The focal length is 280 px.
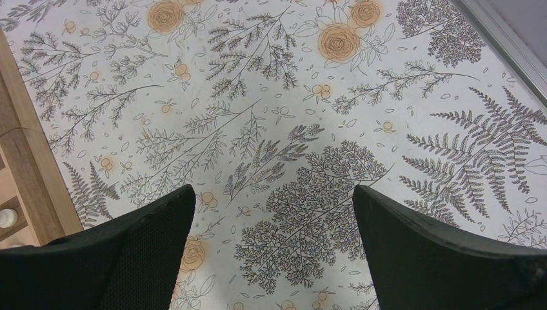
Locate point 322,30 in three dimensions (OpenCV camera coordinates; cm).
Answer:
(4.5, -12.6, 27.2)

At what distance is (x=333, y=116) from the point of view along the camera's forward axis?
257 mm

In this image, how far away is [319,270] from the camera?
0.772 ft

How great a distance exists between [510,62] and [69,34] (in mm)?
442

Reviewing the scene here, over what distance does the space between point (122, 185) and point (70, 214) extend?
5.2 centimetres

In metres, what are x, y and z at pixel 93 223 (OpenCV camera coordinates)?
(-0.172, 0.062, 0.260)

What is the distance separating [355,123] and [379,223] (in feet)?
0.51

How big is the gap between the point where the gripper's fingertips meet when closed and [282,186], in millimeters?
101

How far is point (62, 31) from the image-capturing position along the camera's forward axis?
30.0 centimetres

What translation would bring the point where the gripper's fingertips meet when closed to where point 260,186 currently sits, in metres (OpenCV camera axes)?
(-0.013, 0.007, 0.103)

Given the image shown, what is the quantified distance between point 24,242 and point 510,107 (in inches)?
17.27

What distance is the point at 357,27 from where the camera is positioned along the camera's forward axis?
0.27m

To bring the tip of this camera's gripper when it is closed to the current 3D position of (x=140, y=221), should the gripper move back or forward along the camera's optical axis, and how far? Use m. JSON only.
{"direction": "back", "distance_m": 0.057}

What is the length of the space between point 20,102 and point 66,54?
0.07 meters

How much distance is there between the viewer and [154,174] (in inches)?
10.37

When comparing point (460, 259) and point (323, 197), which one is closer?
point (460, 259)

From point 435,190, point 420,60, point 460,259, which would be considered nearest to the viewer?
point 460,259

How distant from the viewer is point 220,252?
245 millimetres

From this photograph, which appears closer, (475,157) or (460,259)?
(460,259)

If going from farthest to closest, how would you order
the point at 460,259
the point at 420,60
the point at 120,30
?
the point at 120,30
the point at 420,60
the point at 460,259

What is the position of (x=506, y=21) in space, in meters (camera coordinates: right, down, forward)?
(0.217, -0.128, 0.260)

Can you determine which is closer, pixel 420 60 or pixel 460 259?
pixel 460 259

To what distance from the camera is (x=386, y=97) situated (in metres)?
0.26

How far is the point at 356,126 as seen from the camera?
0.831 feet

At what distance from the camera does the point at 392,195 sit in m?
0.24

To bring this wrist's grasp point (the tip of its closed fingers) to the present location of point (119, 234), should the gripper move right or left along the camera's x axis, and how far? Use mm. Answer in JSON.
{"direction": "left", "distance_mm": 45}

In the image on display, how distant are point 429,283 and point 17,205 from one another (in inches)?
12.52
